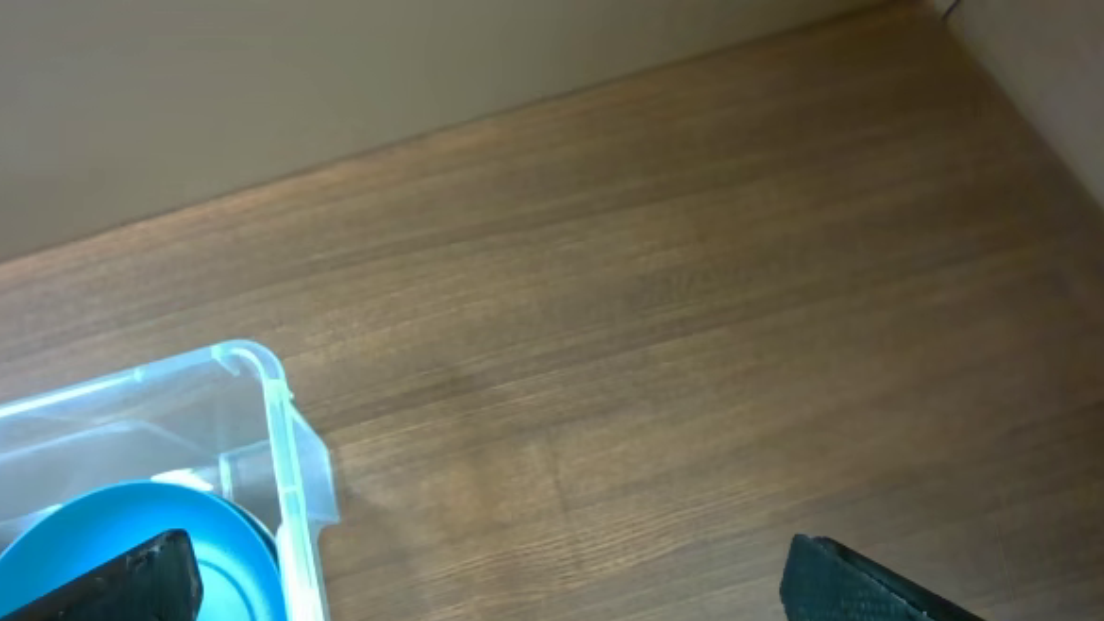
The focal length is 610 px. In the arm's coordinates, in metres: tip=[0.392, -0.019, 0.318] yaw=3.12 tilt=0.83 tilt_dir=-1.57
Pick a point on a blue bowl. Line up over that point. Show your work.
Blue bowl: at (123, 512)
Going straight down, the gripper lands at: (516, 586)
Gap right in the image ≈ -0.239 m
Gap up in the image ≈ 0.039 m
Image right, in the arm's axes = (cos(yaw), sin(yaw)) = (cos(3.12), sin(3.12)) = (-1.000, 0.022)
Image up, in the arm's axes = (-sin(yaw), cos(yaw)) = (-0.022, -1.000)
Move = gap right * image right + gap up * image up = -0.239 * (-1.000, 0.022) + 0.039 * (-0.022, -1.000) = (0.238, -0.044) m
New position = tip + move = (0.392, -0.019) + (0.238, -0.044) = (0.630, -0.063) m
Distance to move = sqrt(0.238^2 + (-0.044)^2) = 0.242 m
Already lined up (within 0.02 m)? 0.242 >= 0.02, so no
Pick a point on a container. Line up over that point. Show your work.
Container: at (185, 421)
Going straight down, the gripper lands at: (516, 586)
Gap right in the image ≈ -0.200 m
Gap up in the image ≈ 0.090 m
Image right, in the arm's axes = (cos(yaw), sin(yaw)) = (cos(3.12), sin(3.12)) = (-1.000, 0.022)
Image up, in the arm's axes = (-sin(yaw), cos(yaw)) = (-0.022, -1.000)
Move = gap right * image right + gap up * image up = -0.200 * (-1.000, 0.022) + 0.090 * (-0.022, -1.000) = (0.198, -0.094) m
New position = tip + move = (0.392, -0.019) + (0.198, -0.094) = (0.590, -0.113) m
Distance to move = sqrt(0.198^2 + (-0.094)^2) = 0.219 m
Already lined up (within 0.02 m)? 0.219 >= 0.02, so no
